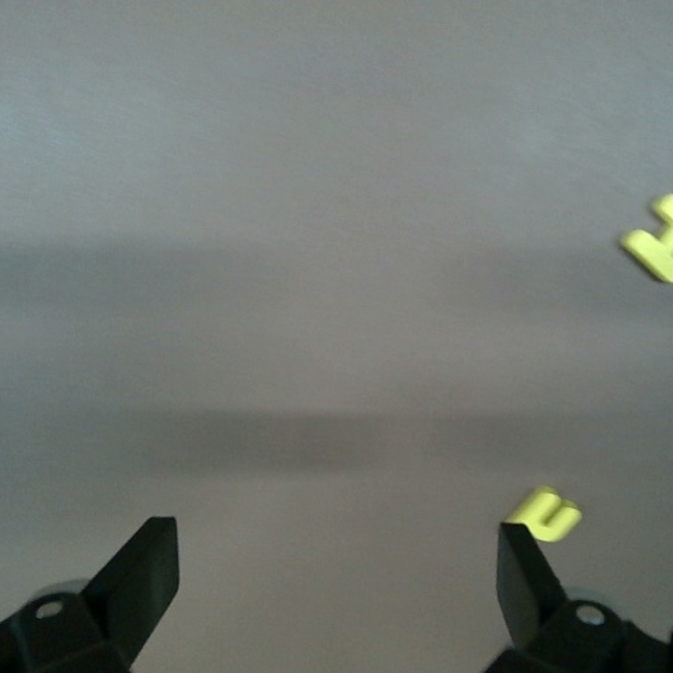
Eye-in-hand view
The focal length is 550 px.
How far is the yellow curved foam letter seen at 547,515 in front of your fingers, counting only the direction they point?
Approximately 11.6 cm.
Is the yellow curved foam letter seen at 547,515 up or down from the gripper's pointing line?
Down.
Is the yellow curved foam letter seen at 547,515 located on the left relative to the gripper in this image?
no
